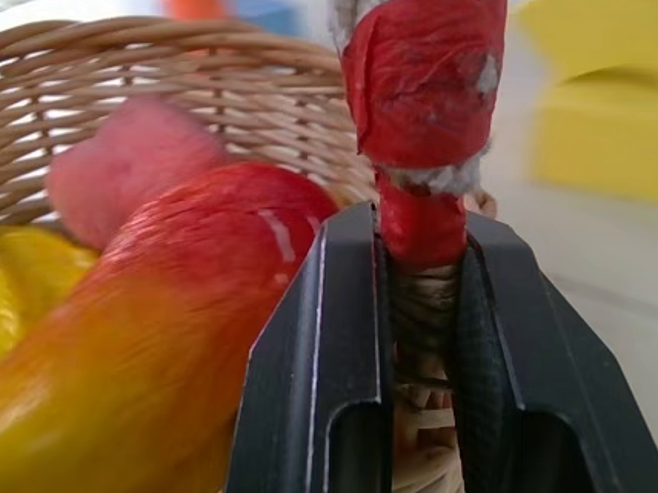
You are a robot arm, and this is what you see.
Query: How much distance separates the camera from the surface at column 125, row 103? Tell me briefly.
Result: Roughly 0.217 meters from the viewpoint.
Query: Next: the surface at column 323, row 261 or the surface at column 94, row 375, which is closer to the camera? Tell me briefly.
Result: The surface at column 323, row 261 is nearer.
Query: How far is the surface at column 126, row 492 from where the picture was taken? Tell me briefly.
Result: Estimated at 0.127 meters.
Query: What is the distance between the surface at column 126, row 492 and the surface at column 231, row 194, measured point to point? Tell me briefly.
Result: Close to 0.069 meters.
Query: How far off is the surface at column 202, row 406 from whoever took this picture? Tell me briefly.
Result: 0.126 meters.
Query: Guess how far the surface at column 231, row 194 is from the lens. Tell me briefly.
Result: 0.151 meters, roughly.
Query: What is the distance between the camera and the surface at column 523, row 275? Tell me briefly.
Result: That's 0.072 meters.
Query: What is the Euclidean distance between the surface at column 94, row 375 and the surface at column 323, row 261? Tell me briefly.
Result: Best guess: 0.067 meters.
